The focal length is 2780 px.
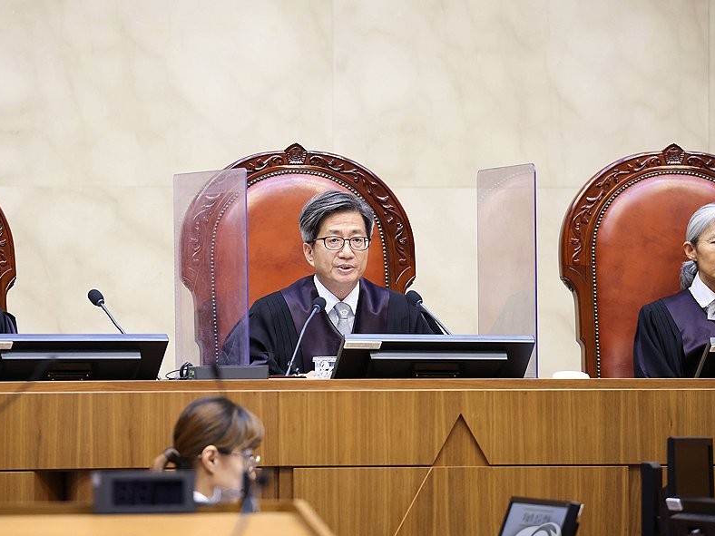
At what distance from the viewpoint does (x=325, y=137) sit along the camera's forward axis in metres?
9.86

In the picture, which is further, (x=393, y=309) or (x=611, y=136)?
(x=611, y=136)

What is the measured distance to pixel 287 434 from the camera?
17.9ft

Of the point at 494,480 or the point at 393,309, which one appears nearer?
the point at 494,480

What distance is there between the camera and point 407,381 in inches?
224

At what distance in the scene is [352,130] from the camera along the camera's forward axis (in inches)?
388

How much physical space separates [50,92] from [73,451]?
4395 mm

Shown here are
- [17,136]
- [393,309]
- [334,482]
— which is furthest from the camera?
[17,136]

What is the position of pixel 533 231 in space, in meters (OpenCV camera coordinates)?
(0.44, -0.09, 6.95)

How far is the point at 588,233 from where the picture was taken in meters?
7.98

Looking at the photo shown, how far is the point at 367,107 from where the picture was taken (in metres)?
9.88

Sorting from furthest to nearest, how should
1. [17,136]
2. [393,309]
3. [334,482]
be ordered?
[17,136]
[393,309]
[334,482]

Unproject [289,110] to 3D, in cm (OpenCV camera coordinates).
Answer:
(-24, -56, 984)

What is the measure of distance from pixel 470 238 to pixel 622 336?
2.10 m

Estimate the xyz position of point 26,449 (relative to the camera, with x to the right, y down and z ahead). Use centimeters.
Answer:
(-64, 35, 534)

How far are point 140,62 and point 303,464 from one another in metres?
4.46

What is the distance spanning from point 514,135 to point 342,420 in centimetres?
458

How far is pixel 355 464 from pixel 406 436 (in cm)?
12

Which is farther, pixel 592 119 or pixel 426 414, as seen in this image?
pixel 592 119

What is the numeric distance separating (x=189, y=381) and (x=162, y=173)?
419 centimetres

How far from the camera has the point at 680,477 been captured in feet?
15.0

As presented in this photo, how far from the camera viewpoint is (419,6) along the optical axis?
32.6 feet

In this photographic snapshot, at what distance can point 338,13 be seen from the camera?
988 centimetres
